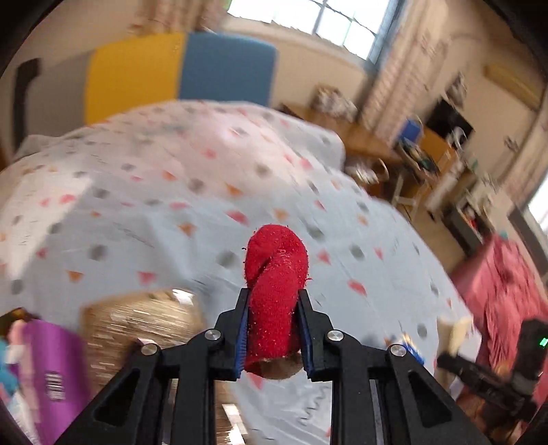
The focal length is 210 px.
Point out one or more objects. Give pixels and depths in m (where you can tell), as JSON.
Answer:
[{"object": "purple pack", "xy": [55, 373]}, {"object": "red fuzzy roll", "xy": [276, 294], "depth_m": 0.100}, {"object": "patterned tablecloth", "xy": [171, 219], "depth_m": 0.329}, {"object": "ornate silver tissue box", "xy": [144, 325], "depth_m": 0.131}]

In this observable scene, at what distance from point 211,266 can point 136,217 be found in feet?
0.553

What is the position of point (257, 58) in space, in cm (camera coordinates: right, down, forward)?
(-5.9, -70.5, 59.6)

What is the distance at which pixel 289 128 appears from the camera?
612 millimetres

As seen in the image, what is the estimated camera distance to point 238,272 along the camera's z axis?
0.993ft

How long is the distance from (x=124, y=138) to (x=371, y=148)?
100.9cm

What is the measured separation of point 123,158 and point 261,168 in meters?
0.380

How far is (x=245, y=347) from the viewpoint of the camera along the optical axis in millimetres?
85

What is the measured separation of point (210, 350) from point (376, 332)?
0.315 meters

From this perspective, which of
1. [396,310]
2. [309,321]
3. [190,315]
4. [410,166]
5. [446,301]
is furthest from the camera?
[410,166]

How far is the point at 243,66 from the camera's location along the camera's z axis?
0.600 m

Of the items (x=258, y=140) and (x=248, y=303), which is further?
(x=258, y=140)

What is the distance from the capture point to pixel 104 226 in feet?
0.923

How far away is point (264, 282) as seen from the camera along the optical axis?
106 mm

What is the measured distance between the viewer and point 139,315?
0.135m

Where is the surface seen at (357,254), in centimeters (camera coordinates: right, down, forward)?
(17.0, 3.0, 39.3)

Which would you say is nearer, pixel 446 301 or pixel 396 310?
pixel 396 310

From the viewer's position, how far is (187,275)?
0.272 meters
